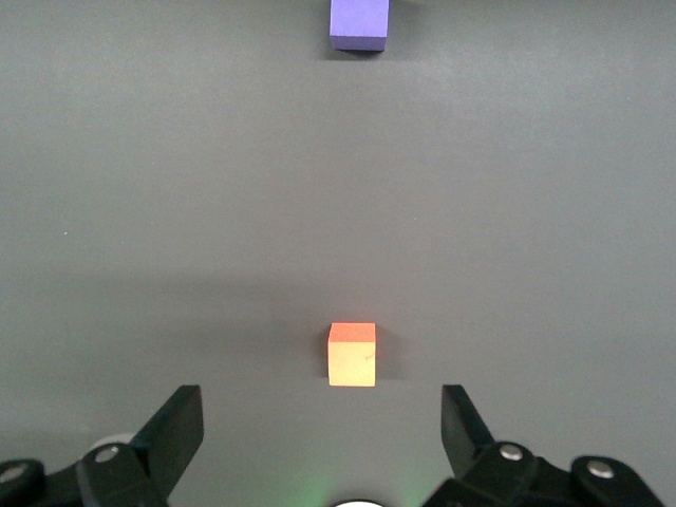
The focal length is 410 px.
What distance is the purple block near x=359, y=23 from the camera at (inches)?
About 17.2in.
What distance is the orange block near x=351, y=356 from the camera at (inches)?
About 20.7in.
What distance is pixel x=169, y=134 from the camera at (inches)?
About 20.9in.
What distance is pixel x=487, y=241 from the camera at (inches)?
About 21.1in.
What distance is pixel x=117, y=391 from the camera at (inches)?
About 24.5in.
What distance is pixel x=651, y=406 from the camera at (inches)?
About 22.5in.
